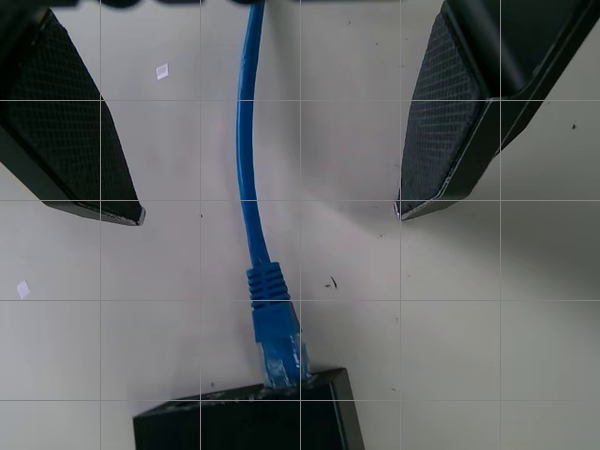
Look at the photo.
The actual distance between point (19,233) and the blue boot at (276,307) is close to 0.113 metres.
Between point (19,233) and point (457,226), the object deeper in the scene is point (19,233).
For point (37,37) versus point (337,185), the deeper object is point (337,185).
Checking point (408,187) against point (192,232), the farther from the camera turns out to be point (192,232).
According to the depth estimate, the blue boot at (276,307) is 0.096 metres from the camera.
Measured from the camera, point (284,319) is 0.095 metres away.
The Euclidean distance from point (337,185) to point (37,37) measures 0.076 metres.
